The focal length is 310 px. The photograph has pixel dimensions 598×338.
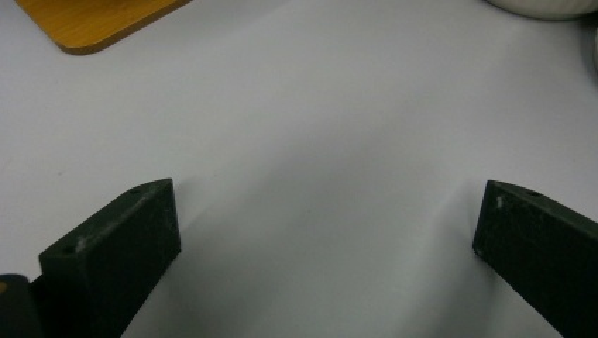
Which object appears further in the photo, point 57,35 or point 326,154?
point 57,35

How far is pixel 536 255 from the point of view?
6.8cm

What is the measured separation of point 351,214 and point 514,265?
4.6cm

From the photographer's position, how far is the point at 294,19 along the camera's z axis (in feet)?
0.48

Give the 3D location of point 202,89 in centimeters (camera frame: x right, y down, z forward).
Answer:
(-4.0, -3.3, 12.6)

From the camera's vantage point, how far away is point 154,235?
2.77 inches

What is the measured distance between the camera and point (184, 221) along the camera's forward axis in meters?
0.10

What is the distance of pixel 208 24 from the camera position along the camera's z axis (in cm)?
14.5

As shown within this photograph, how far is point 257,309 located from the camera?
8.9cm

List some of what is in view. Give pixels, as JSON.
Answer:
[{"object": "white mug", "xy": [539, 6]}]

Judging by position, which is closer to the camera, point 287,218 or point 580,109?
point 287,218

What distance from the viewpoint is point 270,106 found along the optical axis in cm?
12.3

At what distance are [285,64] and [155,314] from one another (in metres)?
0.10

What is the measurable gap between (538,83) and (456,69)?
34mm

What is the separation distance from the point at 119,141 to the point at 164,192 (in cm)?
5.6

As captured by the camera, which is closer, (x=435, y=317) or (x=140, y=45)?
(x=435, y=317)

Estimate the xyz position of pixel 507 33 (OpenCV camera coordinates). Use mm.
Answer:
(97, -64, 142)

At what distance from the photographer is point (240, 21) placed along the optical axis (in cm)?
14.6
